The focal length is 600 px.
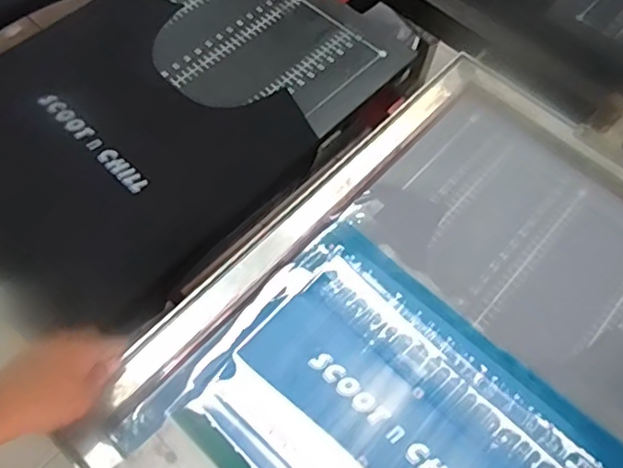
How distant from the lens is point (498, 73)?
79.8 cm

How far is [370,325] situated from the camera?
0.649 metres

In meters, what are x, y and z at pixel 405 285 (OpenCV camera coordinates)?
(0.102, 0.054, 0.675)

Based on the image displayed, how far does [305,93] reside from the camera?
0.783 metres

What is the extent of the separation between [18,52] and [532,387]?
2.460ft

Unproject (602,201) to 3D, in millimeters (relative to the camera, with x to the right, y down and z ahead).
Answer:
(345, -41, 735)

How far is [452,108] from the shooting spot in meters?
0.780

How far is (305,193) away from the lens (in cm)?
69.5

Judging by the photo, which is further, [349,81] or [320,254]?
[349,81]

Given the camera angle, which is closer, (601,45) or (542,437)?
(542,437)

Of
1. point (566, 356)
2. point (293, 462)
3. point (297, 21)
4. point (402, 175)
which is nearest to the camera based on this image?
point (293, 462)

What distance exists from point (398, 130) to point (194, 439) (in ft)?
1.374

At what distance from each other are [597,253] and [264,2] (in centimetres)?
54.9

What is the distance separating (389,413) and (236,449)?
151 mm

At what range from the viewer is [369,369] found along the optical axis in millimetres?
628

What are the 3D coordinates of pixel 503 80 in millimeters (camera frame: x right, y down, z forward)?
(252, -203, 790)

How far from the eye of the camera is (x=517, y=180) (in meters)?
0.748

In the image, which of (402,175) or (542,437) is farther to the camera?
(402,175)

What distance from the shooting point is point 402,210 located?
2.350 feet

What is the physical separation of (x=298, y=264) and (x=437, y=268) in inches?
6.13

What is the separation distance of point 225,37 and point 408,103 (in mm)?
268

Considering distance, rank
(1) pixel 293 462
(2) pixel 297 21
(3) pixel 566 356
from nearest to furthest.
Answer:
(1) pixel 293 462
(3) pixel 566 356
(2) pixel 297 21

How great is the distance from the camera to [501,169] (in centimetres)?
75.4
